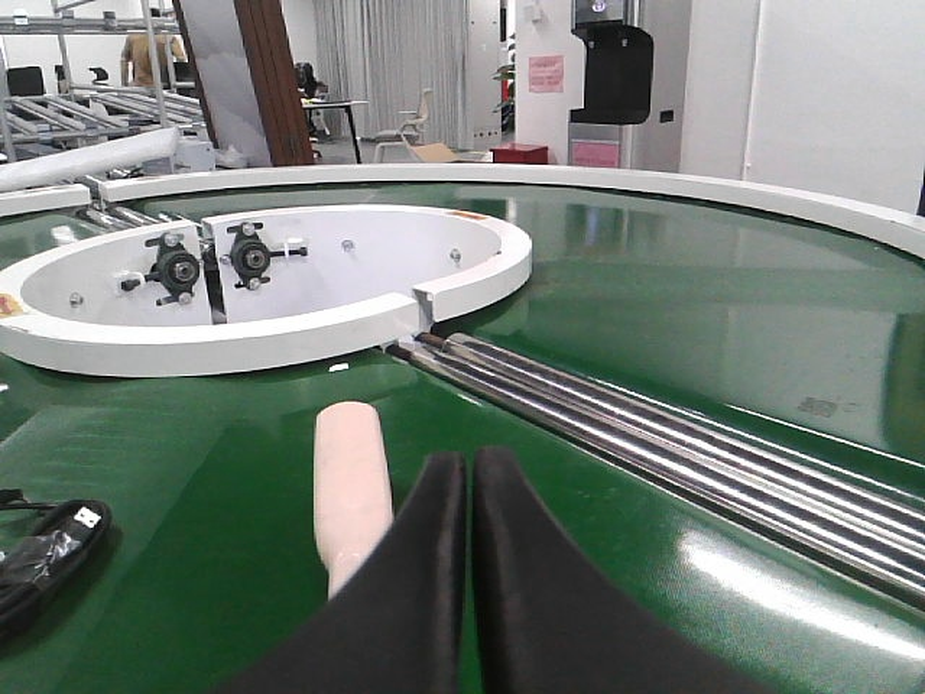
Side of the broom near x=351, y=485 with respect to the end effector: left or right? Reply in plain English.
Looks like left.

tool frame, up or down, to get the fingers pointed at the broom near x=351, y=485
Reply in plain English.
Go down.

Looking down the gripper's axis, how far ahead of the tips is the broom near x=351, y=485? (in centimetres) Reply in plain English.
The broom near x=351, y=485: 19.9 cm.

